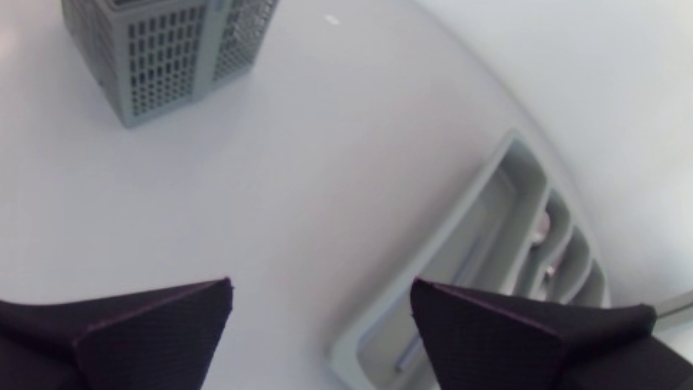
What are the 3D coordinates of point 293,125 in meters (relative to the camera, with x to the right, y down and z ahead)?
(-0.049, -0.065, 0.294)

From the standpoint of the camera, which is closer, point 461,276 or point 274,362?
point 274,362

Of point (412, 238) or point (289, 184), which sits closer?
point (289, 184)

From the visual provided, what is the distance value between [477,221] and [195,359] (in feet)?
1.100

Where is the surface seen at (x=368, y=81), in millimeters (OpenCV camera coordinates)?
(27, -136, 374)

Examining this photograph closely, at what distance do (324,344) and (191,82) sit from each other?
234mm

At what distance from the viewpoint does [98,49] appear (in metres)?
0.173

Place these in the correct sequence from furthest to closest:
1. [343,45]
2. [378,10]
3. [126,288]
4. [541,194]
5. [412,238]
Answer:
1. [378,10]
2. [343,45]
3. [541,194]
4. [412,238]
5. [126,288]

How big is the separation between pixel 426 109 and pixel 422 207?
148 mm

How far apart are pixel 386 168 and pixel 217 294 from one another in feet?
0.835

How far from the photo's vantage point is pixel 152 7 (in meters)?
0.144

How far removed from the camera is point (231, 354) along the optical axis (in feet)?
0.618

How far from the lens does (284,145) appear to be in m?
0.281

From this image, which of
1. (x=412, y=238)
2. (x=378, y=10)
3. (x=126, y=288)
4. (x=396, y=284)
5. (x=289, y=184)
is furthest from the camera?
(x=378, y=10)

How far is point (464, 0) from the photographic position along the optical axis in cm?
52.5

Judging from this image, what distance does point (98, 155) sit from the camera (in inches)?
7.83

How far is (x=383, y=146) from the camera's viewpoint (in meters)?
0.335

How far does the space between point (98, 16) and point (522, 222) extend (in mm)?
432

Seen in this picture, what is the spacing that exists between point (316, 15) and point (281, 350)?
1.327 ft

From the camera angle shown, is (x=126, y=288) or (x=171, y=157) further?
(x=171, y=157)

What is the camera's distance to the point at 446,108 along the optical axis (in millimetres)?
426

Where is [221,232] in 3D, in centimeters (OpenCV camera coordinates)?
(-9.0, 2.7, 22.3)

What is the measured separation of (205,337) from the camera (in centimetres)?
7.9
